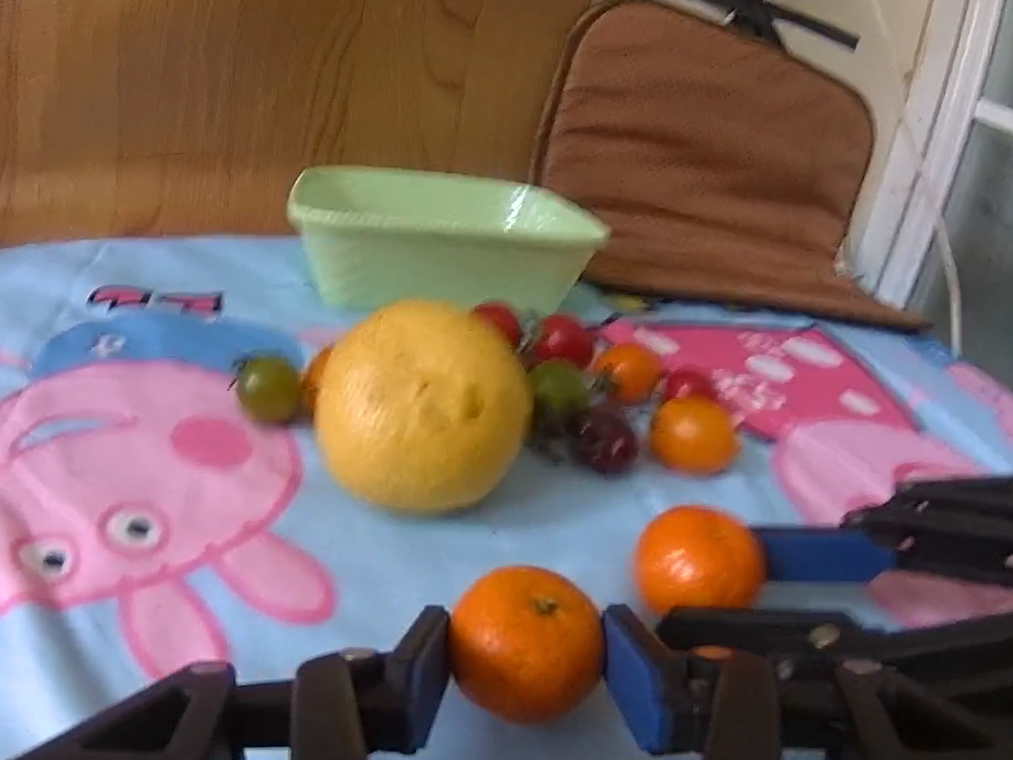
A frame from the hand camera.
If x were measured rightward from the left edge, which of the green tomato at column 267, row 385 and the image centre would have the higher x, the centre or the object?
The centre
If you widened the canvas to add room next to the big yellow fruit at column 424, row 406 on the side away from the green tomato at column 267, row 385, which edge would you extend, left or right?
Right
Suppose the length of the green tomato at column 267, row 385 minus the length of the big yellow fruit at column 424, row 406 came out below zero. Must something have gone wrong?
No
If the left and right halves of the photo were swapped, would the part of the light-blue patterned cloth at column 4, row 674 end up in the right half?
Yes
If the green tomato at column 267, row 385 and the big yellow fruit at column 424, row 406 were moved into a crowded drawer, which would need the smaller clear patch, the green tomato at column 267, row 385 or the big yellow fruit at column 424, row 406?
The green tomato
